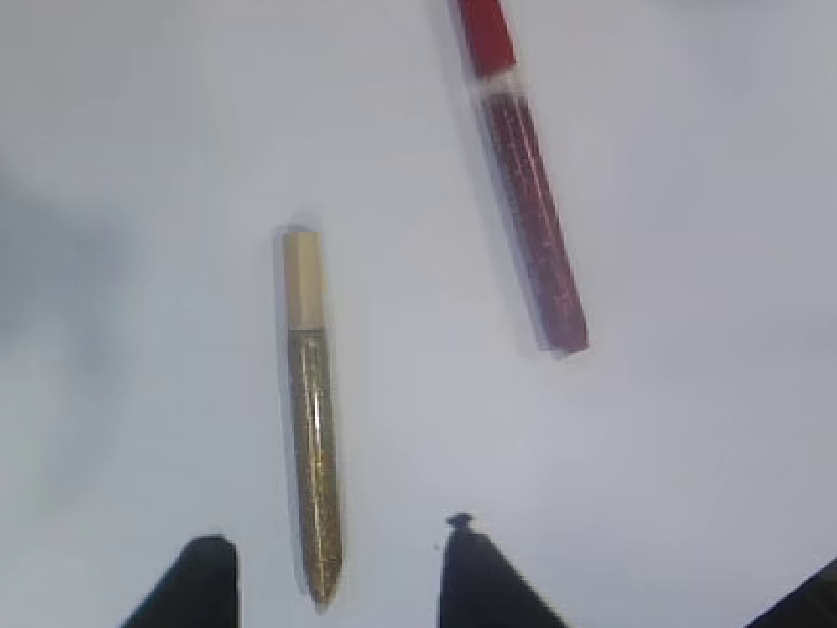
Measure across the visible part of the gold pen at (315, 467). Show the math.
Actual size ~ 12.7 cm
Edges: (299, 230), (325, 606)
Size in pixels = sqrt((325 - 299)**2 + (606 - 230)**2) = 377 px
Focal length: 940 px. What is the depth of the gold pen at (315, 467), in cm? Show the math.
Distance = focal length * actual size / size in pixels = 940 * 12.7 / 377 = 31.7 cm
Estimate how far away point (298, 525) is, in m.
0.331
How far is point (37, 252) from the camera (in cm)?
31.1
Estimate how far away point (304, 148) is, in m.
0.315
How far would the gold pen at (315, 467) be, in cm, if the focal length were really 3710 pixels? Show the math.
Distance = focal length * actual size / size in pixels = 3710 * 12.7 / 377 = 125.0 cm
